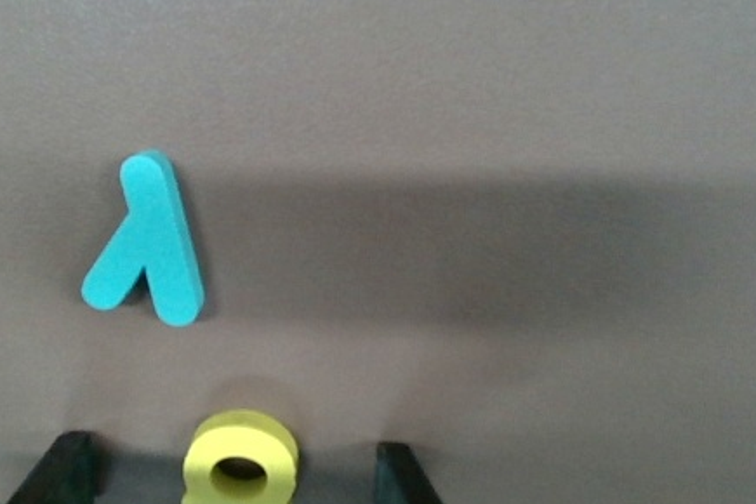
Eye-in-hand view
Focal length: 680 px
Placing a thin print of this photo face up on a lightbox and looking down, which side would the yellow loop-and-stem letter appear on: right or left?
Left
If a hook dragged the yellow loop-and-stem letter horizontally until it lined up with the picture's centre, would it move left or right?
Right
